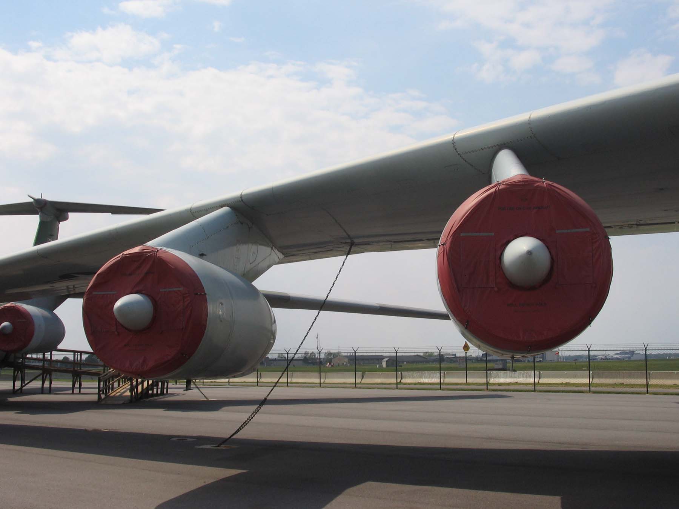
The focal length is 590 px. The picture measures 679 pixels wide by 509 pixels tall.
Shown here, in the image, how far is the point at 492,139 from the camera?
6965mm

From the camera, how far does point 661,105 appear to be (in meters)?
5.88

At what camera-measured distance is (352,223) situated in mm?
9320

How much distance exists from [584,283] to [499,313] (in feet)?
2.49

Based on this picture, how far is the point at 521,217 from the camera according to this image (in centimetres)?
528

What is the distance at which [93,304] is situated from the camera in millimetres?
6891

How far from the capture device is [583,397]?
835 inches

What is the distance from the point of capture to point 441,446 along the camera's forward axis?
33.5 ft

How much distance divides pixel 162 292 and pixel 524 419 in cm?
1048

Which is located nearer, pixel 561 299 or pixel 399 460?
pixel 561 299

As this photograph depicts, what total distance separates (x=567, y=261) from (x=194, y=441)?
26.9ft

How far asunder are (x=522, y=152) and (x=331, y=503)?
4.48m

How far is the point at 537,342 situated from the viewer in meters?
5.12

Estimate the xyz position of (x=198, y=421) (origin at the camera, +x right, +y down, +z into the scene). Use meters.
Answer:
(-3.39, 4.04, 14.27)

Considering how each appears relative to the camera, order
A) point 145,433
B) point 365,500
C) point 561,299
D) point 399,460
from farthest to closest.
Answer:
point 145,433
point 399,460
point 365,500
point 561,299

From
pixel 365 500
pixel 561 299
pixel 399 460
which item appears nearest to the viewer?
pixel 561 299

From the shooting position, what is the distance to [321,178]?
8.20 metres

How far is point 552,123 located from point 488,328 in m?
2.72

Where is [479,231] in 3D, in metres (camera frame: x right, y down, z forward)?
(1.25, -0.20, 5.30)

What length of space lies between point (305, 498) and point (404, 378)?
31.8 m

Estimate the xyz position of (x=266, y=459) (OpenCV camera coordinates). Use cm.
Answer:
(-111, 310, 894)

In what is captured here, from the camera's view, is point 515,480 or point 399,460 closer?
point 515,480

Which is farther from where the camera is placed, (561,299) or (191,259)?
(191,259)
